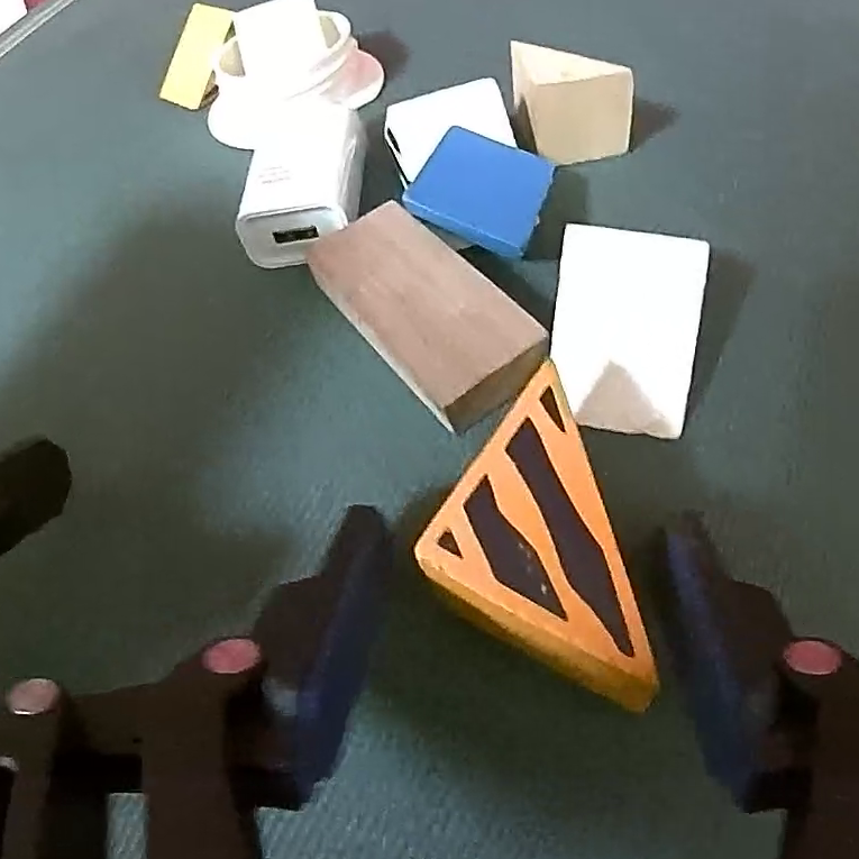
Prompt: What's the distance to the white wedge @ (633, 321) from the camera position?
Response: 5.6 inches

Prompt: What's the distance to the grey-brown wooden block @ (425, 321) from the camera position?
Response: 5.8 inches

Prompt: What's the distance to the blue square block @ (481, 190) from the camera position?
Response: 6.4 inches

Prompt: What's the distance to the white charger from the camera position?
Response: 6.5 inches

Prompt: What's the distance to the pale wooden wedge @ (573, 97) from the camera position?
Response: 7.1 inches

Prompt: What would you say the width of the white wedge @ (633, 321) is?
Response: 1.2 inches

